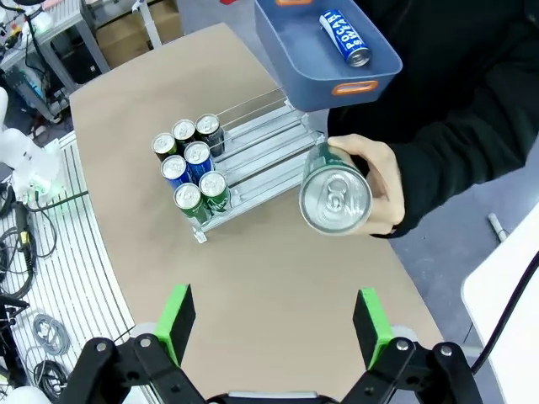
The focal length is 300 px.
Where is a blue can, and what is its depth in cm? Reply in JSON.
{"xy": [349, 42], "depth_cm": 48.3}
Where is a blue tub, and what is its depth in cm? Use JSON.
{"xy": [317, 79], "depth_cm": 40.5}
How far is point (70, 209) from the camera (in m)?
0.83
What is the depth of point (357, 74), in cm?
51.3
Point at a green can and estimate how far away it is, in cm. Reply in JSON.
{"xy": [188, 197], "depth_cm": 54.8}
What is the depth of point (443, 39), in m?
0.42
